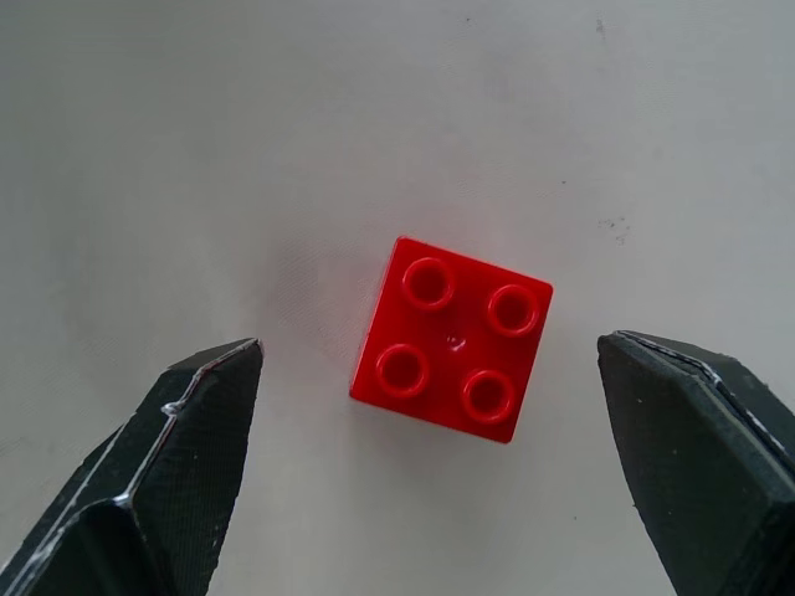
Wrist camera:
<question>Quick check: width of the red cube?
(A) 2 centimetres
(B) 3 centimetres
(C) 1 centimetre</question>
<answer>(B)</answer>
